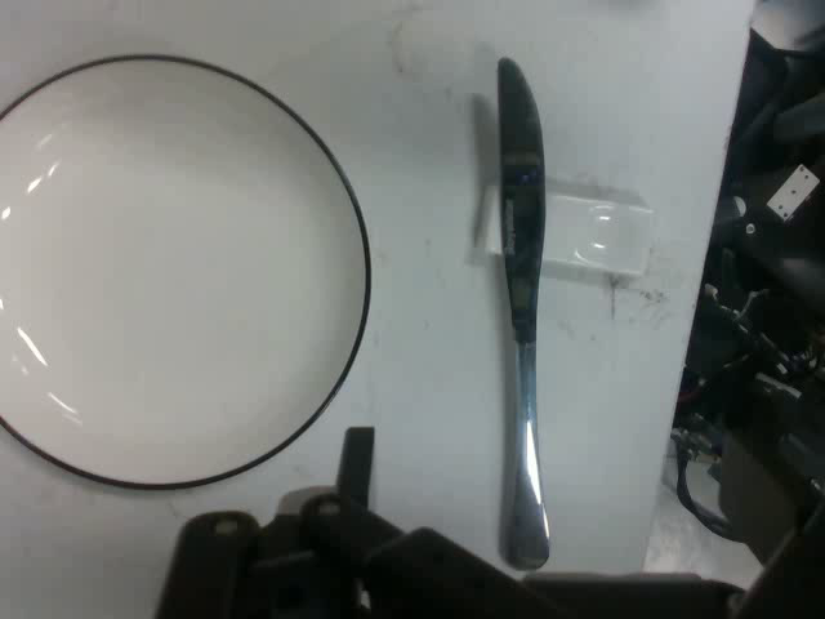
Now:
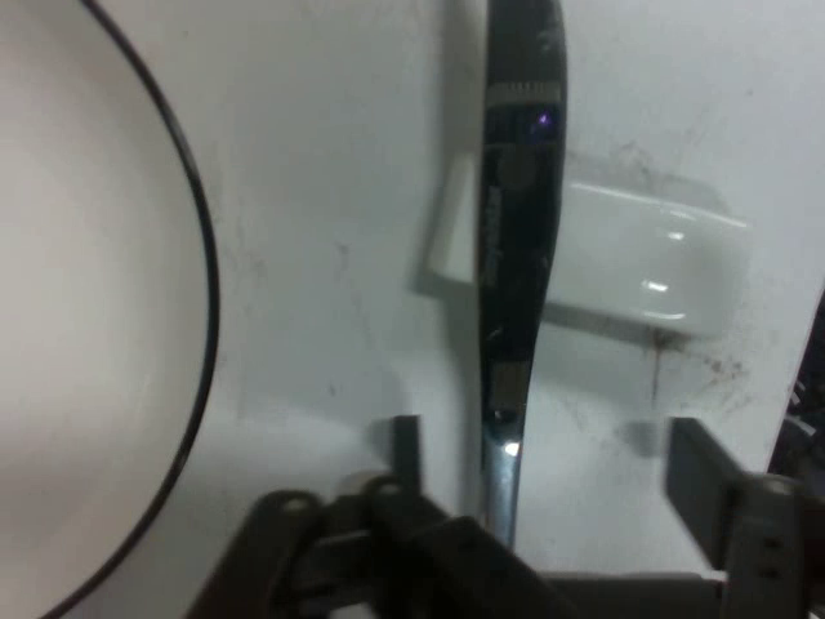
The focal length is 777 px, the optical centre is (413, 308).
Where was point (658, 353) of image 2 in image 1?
[612, 291]
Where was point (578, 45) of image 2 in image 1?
[550, 121]
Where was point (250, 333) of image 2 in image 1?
[379, 294]
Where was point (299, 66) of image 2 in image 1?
[398, 146]
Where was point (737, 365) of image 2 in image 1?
[660, 294]
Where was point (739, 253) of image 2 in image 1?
[647, 226]
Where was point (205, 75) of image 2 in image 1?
[348, 155]
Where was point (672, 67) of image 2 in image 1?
[604, 128]
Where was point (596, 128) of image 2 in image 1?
[564, 165]
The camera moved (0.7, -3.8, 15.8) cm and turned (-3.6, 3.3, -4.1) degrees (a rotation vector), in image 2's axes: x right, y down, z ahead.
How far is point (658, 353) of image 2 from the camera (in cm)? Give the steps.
In image 1: (612, 291)
Lens distortion: small
Without the rotation = (612, 291) rotated by (3.6, -3.3, 4.1) degrees = (568, 255)
Parallax in y = 255 - 353 = -98 px
Pixels from centre = 255 - 308 = -53 px
Depth = (focal length × move down - pixels from centre × move ahead) / parallax = (777 × (-3.8) - (-53) × 15.8) / (-98) = (-2952.6 - (-837.4)) / (-98) = -2115.2 / (-98) = 21.6 cm
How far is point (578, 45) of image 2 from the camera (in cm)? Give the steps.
In image 1: (550, 121)
Lens distortion: small
Without the rotation = (550, 121) rotated by (3.6, -3.3, 4.1) degrees = (521, 79)
Parallax in x = 521 - 578 = -57 px
Pixels from centre = 521 - 413 = 108 px
Depth = (focal length × move right - pixels from centre × move ahead) / parallax = (777 × 0.7 - 108 × 15.8) / (-57) = (543.9 - 1706.4) / (-57) = -1162.5 / (-57) = 20.4 cm
